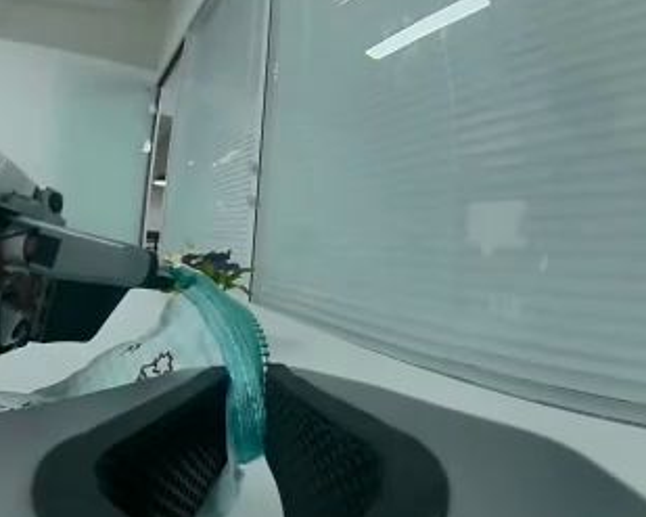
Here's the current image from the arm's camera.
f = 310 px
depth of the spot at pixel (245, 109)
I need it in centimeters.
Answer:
91.8
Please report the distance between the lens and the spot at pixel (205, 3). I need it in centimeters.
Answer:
136.1
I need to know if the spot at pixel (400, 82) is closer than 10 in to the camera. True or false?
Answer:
false
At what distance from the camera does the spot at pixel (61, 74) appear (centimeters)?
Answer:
171.4
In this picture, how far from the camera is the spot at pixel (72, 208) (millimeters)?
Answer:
1918
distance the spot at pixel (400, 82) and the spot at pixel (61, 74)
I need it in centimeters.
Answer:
274.9
